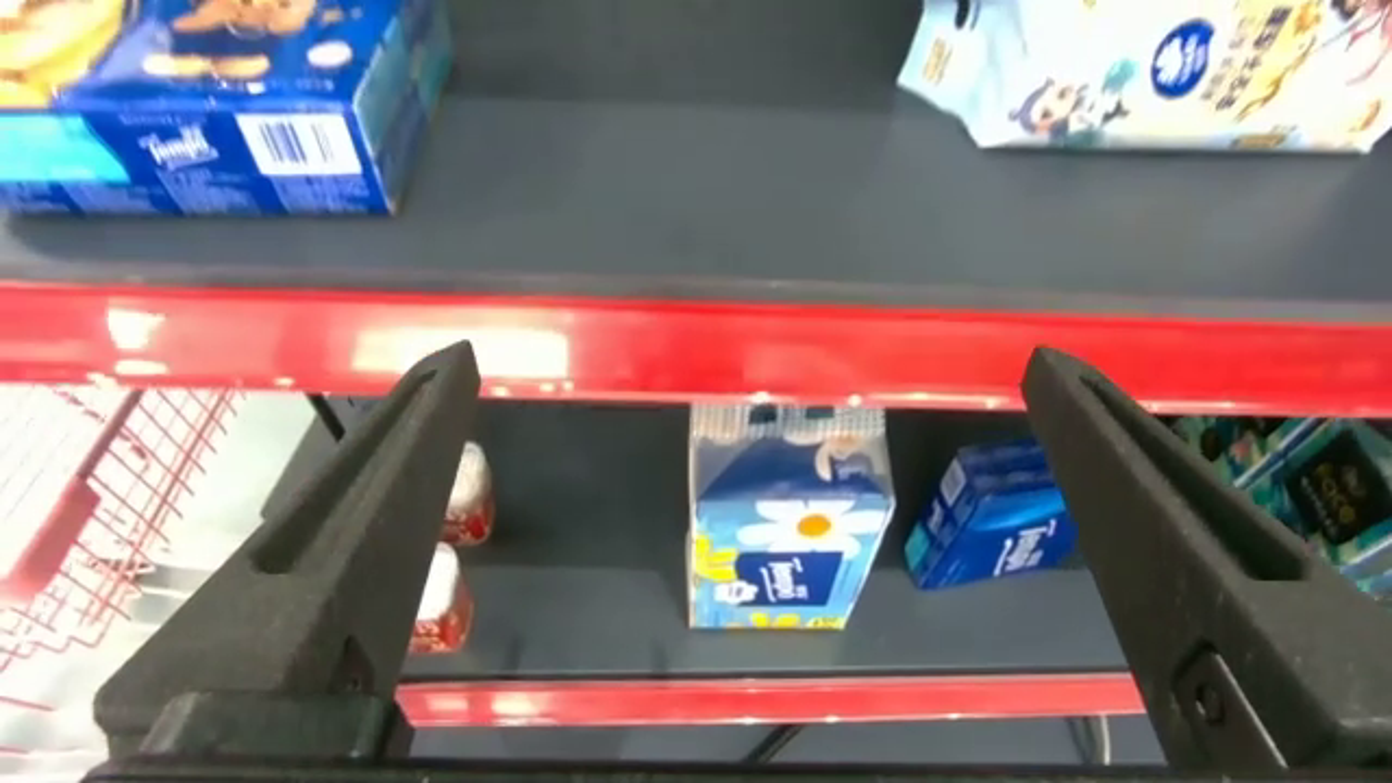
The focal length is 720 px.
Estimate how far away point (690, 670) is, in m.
0.608
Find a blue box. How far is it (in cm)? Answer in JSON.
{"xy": [790, 464], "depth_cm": 49.4}
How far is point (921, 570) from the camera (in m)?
0.648
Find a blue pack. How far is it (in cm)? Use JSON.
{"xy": [992, 531], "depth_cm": 58.6}
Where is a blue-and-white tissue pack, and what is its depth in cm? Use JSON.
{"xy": [1186, 75], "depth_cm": 32.7}
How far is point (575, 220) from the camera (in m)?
0.305
